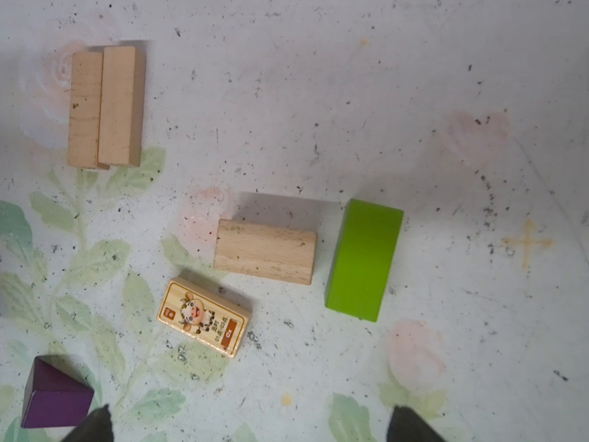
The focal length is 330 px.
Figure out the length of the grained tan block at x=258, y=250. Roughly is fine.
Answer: 0.06 m.
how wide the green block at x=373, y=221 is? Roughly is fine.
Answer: 0.03 m.
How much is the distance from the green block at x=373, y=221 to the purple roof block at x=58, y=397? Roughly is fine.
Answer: 0.24 m.
